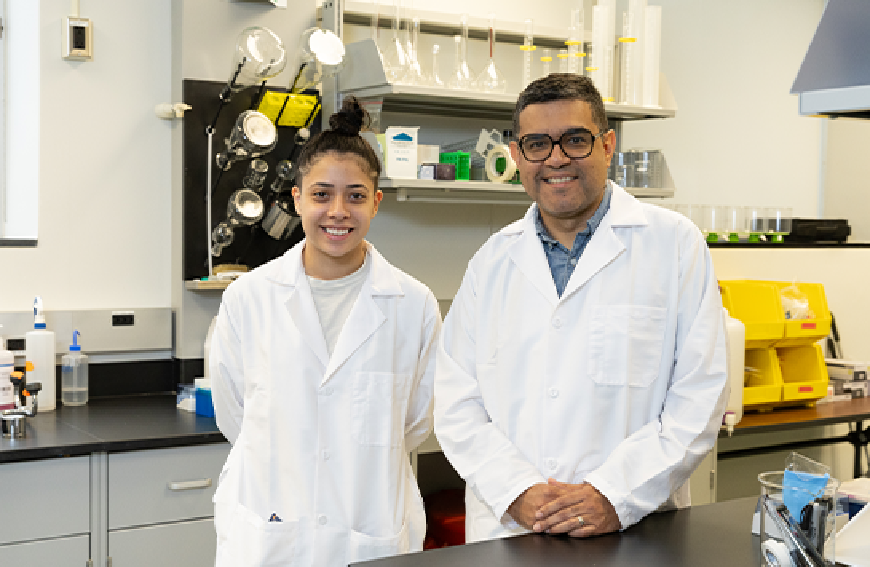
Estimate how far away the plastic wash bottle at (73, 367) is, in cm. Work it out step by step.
Endpoints: (75, 329), (74, 406)
Physical size ~ 23.8 cm
Size in the image = sqrt((75 - 74)**2 + (406 - 329)**2) = 77 px
Focal length ~ 850 px
Distance = focal length * physical size / size in the image = 850 * 23.8 / 77 = 262.7 cm
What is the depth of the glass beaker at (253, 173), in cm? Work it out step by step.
Endpoints: (262, 158), (250, 189)
Physical size ~ 10.7 cm
Size in the image = sqrt((262 - 250)**2 + (189 - 158)**2) = 33 px
Distance = focal length * physical size / size in the image = 850 * 10.7 / 33 = 275.6 cm
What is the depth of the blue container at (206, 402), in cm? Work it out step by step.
Endpoints: (204, 387), (205, 416)
Physical size ~ 8.6 cm
Size in the image = sqrt((205 - 204)**2 + (416 - 387)**2) = 29 px
Distance = focal length * physical size / size in the image = 850 * 8.6 / 29 = 252.1 cm
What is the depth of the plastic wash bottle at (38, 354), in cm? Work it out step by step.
Endpoints: (39, 296), (39, 411)
Physical size ~ 34.8 cm
Size in the image = 411 - 296 = 115 px
Distance = focal length * physical size / size in the image = 850 * 34.8 / 115 = 257.2 cm
